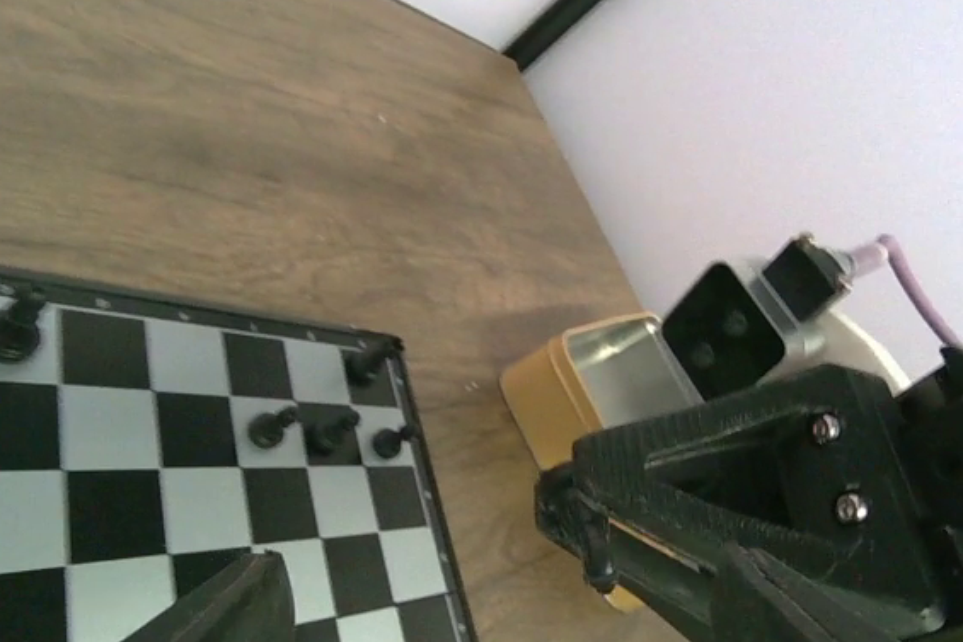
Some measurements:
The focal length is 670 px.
How far from the tips of my gripper is the black pawn at x=5, y=334? (Unit: cm) A rough figure will do.
Answer:
21
What's the sideways correction so the jaws line up with the board at x=111, y=482? (Unit: cm) A rough figure will do. Positive means left.
Answer:
+13
